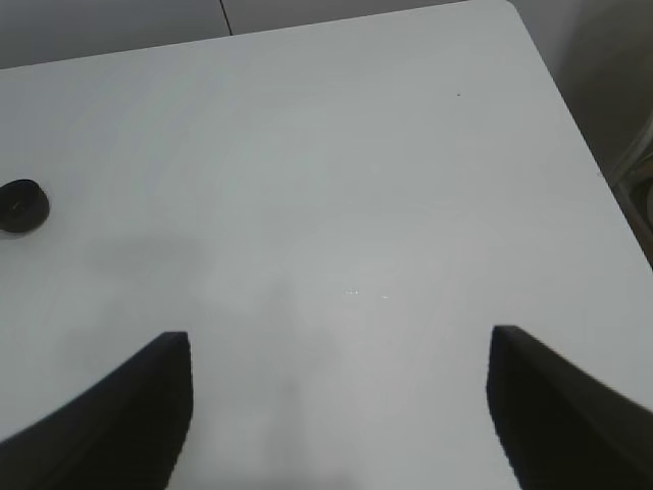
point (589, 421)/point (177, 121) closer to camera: Point (589, 421)
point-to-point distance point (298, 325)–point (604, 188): 11.0 in
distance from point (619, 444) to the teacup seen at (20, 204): 19.1 in
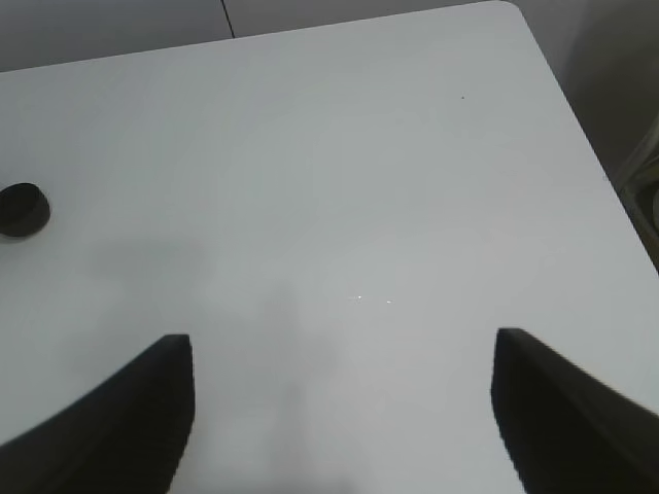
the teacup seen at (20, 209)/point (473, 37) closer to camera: The teacup seen at (20, 209)
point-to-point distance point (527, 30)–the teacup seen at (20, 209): 20.9 in
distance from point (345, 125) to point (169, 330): 9.8 in
